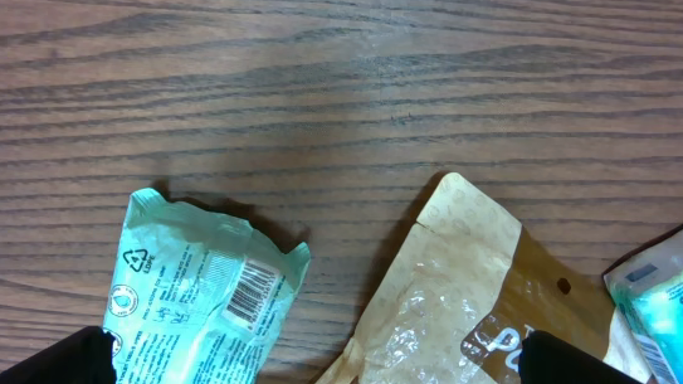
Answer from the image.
The camera is separated from the spot at (286, 127) by 17.5 centimetres.
The real-world distance between the spot at (512, 265) and the spot at (233, 272) is approximately 11.5 centimetres.
The spot at (388, 309) appears at a camera distance of 17.1 centimetres.
